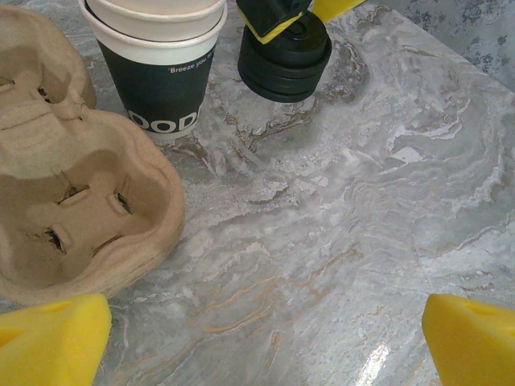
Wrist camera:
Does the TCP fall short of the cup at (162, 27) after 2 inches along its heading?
Yes.
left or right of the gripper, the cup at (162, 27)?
Left.
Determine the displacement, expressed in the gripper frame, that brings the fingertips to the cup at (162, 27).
Left by 2.3 inches, up by 3.1 inches, forward by 4.9 inches.
